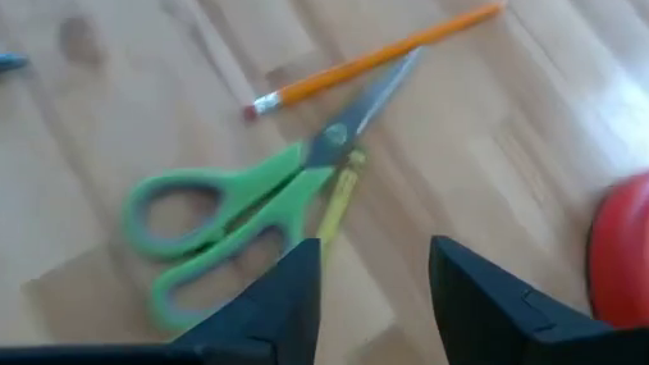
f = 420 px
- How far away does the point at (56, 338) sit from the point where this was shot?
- 172 millimeters
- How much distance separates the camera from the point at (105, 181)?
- 195 millimeters
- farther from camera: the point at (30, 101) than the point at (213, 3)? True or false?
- False
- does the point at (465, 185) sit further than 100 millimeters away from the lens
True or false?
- True
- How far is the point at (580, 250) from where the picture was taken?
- 220 millimeters
